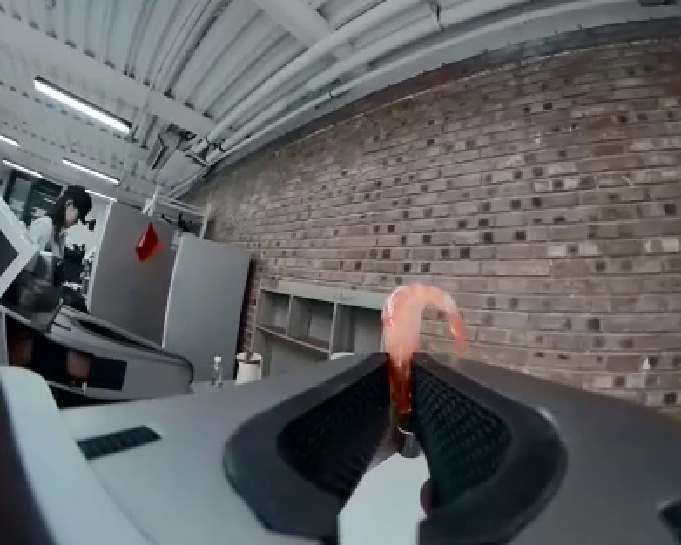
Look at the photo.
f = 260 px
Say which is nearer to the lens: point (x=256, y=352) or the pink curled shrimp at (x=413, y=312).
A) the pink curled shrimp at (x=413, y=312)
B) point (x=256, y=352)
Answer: A) the pink curled shrimp at (x=413, y=312)
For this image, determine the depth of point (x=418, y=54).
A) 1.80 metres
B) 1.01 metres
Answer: B) 1.01 metres
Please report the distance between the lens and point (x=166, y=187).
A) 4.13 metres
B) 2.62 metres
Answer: A) 4.13 metres
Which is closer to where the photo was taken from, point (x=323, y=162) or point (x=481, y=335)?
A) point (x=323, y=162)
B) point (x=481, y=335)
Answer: B) point (x=481, y=335)
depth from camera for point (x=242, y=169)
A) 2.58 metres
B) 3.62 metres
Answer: A) 2.58 metres
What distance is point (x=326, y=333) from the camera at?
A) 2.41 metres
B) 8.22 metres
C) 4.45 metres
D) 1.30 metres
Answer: D) 1.30 metres
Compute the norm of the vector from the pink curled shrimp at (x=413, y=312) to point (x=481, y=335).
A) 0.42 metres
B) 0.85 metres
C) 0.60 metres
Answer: B) 0.85 metres
